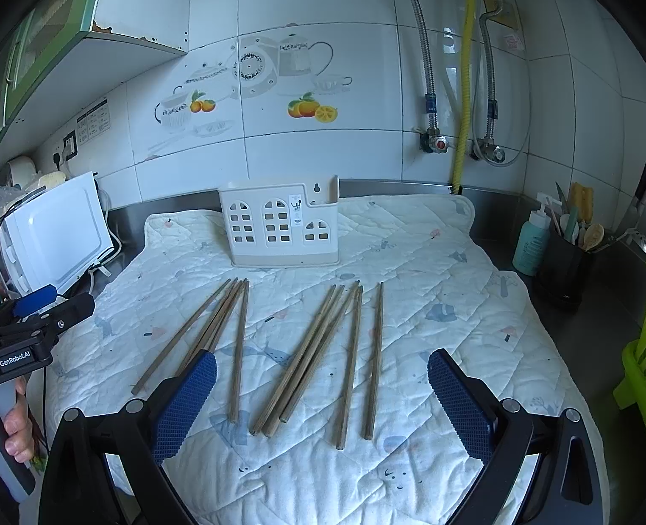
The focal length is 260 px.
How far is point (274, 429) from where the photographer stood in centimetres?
19.0

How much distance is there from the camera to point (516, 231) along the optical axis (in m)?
0.499

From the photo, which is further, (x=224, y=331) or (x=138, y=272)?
(x=138, y=272)

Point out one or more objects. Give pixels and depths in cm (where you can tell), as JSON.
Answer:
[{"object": "black utensil cup", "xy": [569, 266]}, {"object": "green rack", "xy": [643, 363]}, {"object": "teal bottle", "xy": [533, 240], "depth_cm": 37.0}]

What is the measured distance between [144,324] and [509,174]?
0.784m

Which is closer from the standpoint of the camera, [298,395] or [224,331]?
[298,395]

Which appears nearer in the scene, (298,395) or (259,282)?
(298,395)

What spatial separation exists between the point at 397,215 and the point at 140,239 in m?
0.680

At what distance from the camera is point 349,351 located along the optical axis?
0.894ft

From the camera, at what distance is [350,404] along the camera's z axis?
0.213 meters

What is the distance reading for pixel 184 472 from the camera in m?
0.143

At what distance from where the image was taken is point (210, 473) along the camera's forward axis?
0.482ft

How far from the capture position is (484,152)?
0.435 m

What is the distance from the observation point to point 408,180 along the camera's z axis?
51.9 cm

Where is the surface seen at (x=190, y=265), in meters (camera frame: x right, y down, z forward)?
(-0.256, 0.004, 0.461)

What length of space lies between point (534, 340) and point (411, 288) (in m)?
0.201

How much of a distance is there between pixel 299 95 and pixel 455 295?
46.6cm

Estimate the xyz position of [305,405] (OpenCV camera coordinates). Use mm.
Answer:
(-16, 132, 216)
